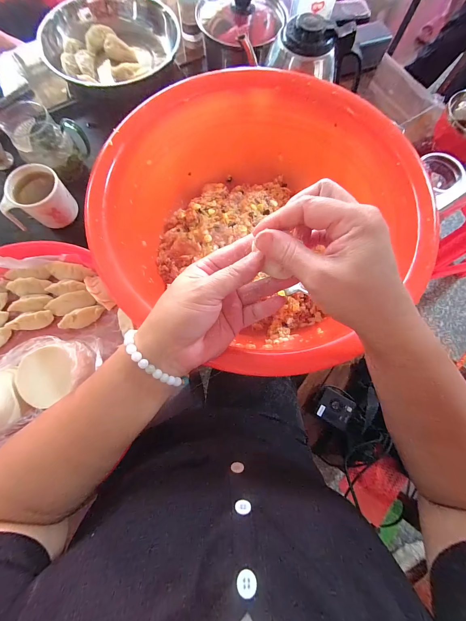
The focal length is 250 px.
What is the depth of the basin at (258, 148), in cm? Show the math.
Opposite edges: (84, 225), (440, 225)
Actual span ≈ 50.0 cm
Apparent span = 440 - 84 = 356 px
Distance = focal length · actual span / apparent span = 250 · 50.0 / 356 = 35.1 cm
